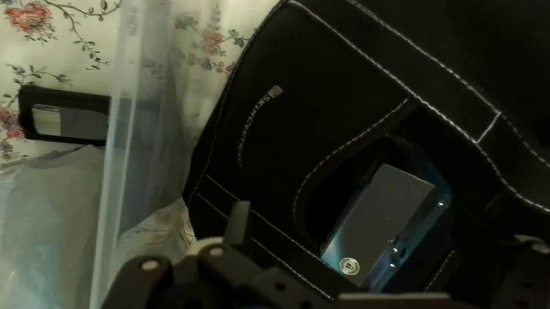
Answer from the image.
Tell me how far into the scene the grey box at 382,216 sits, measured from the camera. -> 24.1 cm
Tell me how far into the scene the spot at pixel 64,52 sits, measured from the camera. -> 39.7 cm
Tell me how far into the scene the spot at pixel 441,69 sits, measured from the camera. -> 22.8 cm
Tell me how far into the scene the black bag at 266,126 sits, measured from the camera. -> 31.7 cm
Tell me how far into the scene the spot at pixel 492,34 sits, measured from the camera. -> 21.3 cm
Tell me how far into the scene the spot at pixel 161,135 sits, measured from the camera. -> 28.6 cm
